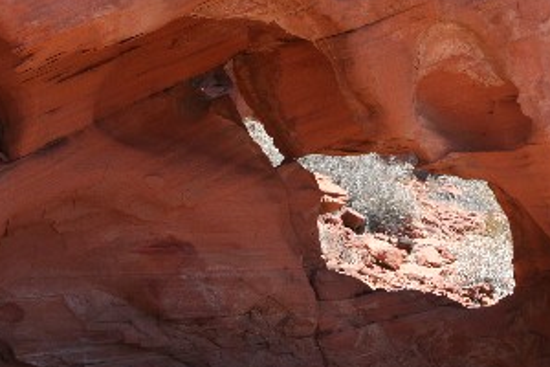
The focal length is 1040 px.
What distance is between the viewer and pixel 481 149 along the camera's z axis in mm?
5915

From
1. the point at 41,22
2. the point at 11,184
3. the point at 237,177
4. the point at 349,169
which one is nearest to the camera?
the point at 41,22

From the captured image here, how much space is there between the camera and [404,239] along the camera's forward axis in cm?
1006

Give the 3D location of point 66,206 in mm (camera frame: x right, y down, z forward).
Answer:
(-1096, 124, 5622)

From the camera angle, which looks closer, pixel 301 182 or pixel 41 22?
pixel 41 22

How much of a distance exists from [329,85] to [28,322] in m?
2.33

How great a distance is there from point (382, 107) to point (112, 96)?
1.51 m

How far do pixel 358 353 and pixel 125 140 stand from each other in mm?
2005

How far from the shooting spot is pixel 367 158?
12.8 metres

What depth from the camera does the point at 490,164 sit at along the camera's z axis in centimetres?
599

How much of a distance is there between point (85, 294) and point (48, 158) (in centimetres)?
77

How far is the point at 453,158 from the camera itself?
19.2 feet

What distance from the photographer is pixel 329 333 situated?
6.55 meters

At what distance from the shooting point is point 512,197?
20.9ft

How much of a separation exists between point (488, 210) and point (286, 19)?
7963 mm

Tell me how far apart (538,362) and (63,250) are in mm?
3267

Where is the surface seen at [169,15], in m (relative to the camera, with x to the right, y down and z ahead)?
(-0.48, -0.76, 4.84)

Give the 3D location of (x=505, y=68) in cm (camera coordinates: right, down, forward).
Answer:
(126, -63, 564)

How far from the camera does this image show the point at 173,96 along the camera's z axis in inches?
245

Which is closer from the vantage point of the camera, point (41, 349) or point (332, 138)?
point (41, 349)

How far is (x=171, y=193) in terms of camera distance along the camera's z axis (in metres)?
5.97

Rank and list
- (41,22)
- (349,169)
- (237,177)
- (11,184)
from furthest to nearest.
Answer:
(349,169), (237,177), (11,184), (41,22)

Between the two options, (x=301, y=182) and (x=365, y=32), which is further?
(x=301, y=182)
